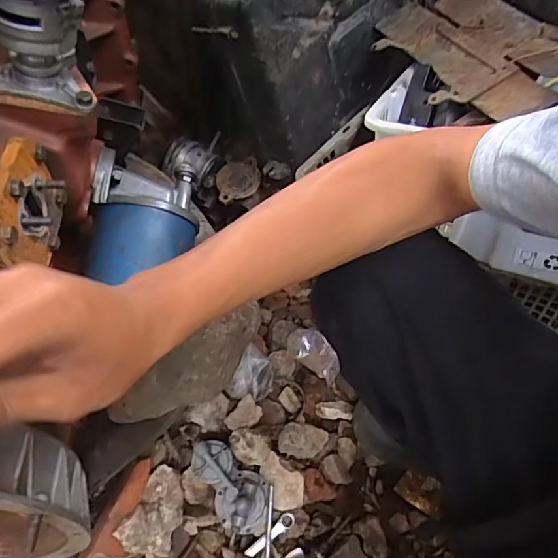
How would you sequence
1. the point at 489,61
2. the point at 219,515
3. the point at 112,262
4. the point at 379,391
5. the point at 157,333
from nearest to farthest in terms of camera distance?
the point at 157,333 → the point at 379,391 → the point at 112,262 → the point at 489,61 → the point at 219,515

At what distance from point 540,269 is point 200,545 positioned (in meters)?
0.548

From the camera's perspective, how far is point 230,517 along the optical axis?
2.083 feet

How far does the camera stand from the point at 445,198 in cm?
33.5

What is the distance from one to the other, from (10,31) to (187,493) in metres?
0.551

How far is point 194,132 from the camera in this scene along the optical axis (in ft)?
3.361

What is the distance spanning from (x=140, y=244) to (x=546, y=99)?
453mm

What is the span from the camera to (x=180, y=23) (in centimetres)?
83.3

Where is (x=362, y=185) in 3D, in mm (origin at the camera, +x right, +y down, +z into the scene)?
(55, -60, 320)

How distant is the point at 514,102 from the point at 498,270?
192 millimetres

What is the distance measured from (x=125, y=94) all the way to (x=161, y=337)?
0.531 meters

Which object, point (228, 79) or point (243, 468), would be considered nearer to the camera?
point (243, 468)

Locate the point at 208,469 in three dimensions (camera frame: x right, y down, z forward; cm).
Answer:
(-9.3, 25.4, 65.4)

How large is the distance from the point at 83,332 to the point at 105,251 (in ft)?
0.977

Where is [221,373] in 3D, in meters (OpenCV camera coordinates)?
(-0.069, 0.114, 0.593)

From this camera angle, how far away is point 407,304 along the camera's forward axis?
352 millimetres

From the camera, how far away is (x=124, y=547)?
1.975ft

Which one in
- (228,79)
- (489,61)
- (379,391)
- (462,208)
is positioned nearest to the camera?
(462,208)

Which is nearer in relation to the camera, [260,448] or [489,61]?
[489,61]

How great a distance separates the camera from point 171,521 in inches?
25.01

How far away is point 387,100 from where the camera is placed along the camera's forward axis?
573mm

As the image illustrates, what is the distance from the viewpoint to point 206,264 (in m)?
0.296

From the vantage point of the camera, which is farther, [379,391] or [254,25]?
[254,25]
